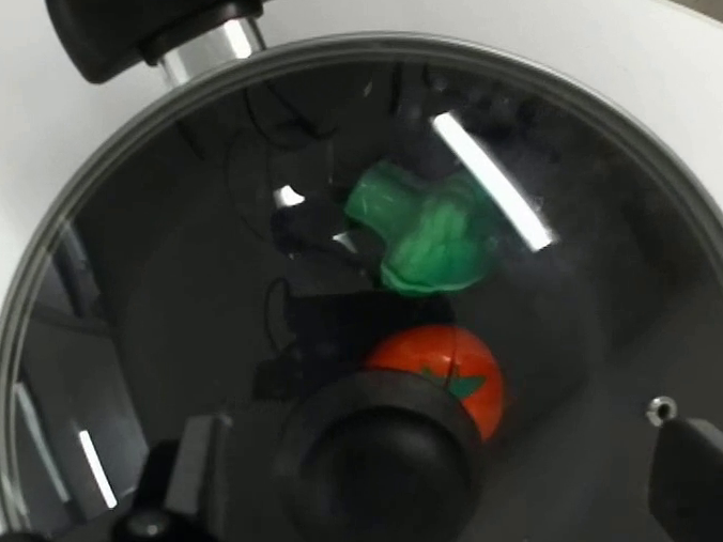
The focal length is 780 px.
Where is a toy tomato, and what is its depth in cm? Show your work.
Position in the image: (458, 367)
Edge pixels: (394, 335), (505, 403)
Size in the image = √((505 - 394)² + (403 - 335)²) = 130 px
Actual size ≈ 5.7 cm
Distance from the camera = focal length · actual size / size in the image = 780 · 5.7 / 130 = 34.2 cm
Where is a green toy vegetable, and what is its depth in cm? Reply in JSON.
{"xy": [431, 230], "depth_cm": 31.9}
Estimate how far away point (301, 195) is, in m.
0.33
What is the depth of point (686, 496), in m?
0.15
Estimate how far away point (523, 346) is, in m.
0.34
